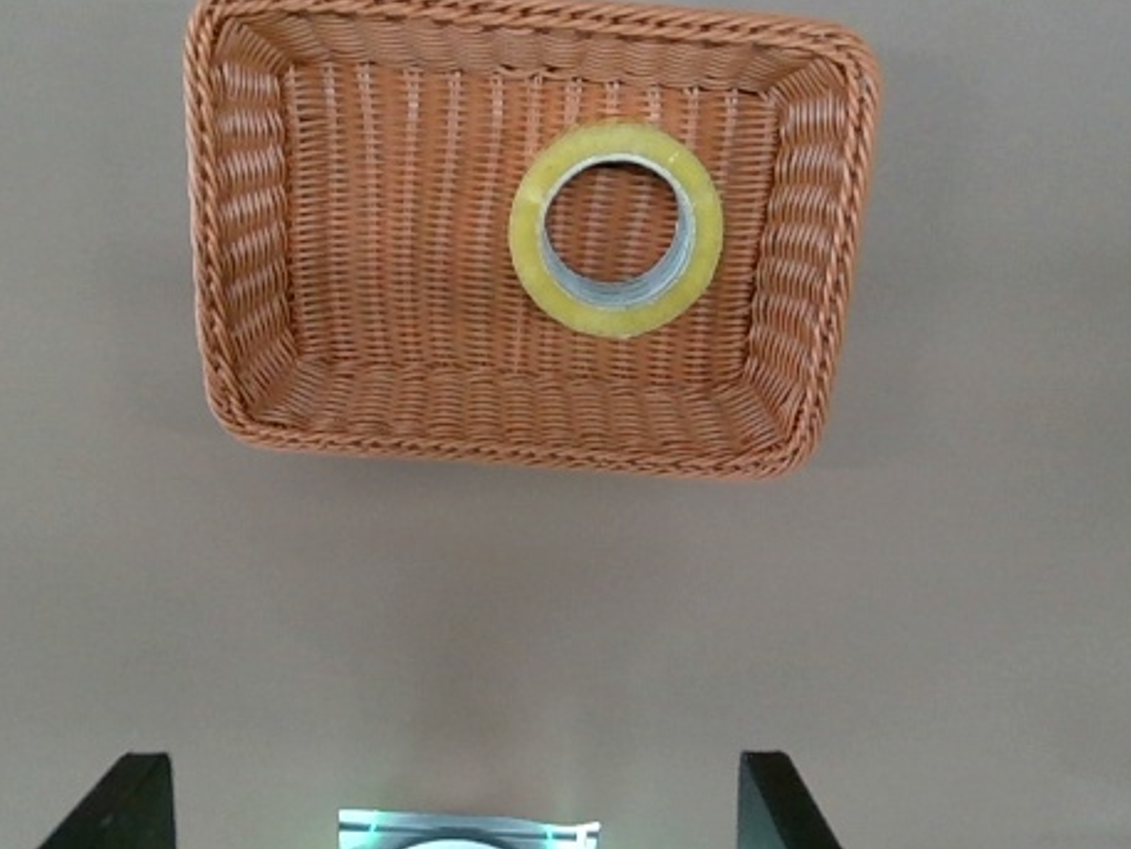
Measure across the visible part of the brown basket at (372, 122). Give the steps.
Real size ≈ 33.6 cm
Edge pixels: (195, 205), (852, 252)
Size in the image = √((852 - 195)² + (252 - 205)²) = 659 px
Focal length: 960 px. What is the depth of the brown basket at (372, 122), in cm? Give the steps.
Distance from the camera = focal length × real size / size in the image = 960 × 33.6 / 659 = 48.9 cm
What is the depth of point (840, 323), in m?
0.511
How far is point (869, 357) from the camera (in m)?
0.578
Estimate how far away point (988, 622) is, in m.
0.641
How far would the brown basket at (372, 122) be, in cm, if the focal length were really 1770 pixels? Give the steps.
Distance from the camera = focal length × real size / size in the image = 1770 × 33.6 / 659 = 90.2 cm
